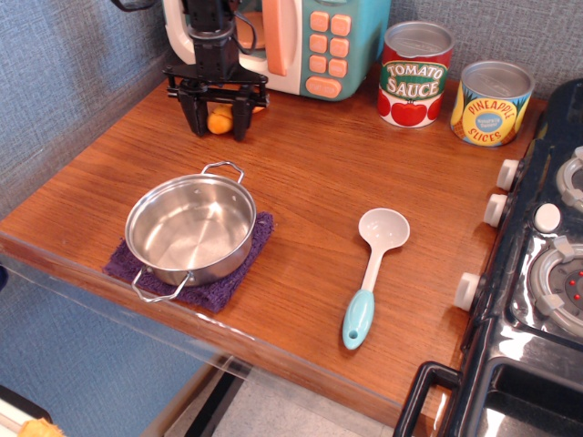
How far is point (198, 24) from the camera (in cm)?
48.4
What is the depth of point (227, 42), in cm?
50.6
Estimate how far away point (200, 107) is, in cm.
56.1
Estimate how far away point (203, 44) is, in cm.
49.6
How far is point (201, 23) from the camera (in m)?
0.48
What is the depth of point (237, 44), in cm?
53.4
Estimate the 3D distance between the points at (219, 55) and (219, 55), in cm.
0.1
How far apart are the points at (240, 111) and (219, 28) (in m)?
0.08
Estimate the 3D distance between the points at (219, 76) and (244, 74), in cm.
2.5
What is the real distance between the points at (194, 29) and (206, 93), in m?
0.07
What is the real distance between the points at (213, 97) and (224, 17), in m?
0.08
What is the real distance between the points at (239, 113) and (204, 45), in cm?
7.0
